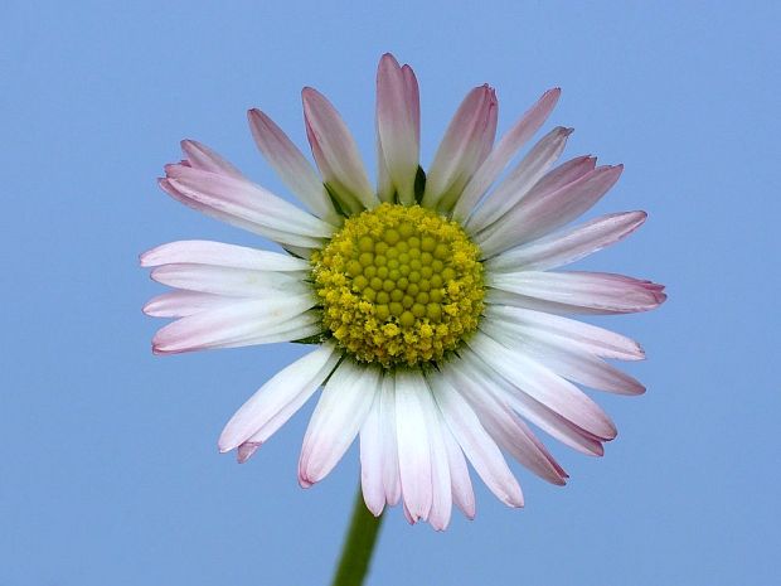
Prompt: Estimate the camera's range to the yellow center disc near x=399, y=285.
Response: 3.4 inches

Prompt: Estimate depth: point x=552, y=282.
Response: 3.4 inches

Prompt: In this image, is the daisy flower near x=410, y=296 over 6 inches away from the camera?
Response: no

Prompt: Has the white petal near x=583, y=290 got more than 1.6 inches of space between it and the camera?
Response: yes

